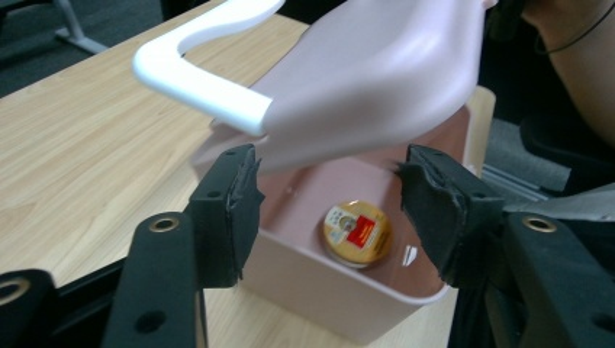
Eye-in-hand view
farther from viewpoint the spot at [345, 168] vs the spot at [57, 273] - the spot at [345, 168]
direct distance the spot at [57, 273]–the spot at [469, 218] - 342 mm
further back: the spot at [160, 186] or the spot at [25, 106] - the spot at [25, 106]
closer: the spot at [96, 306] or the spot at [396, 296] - the spot at [96, 306]
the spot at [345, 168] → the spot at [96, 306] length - 342 mm
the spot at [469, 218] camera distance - 76 mm
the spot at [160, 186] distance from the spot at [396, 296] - 283 mm
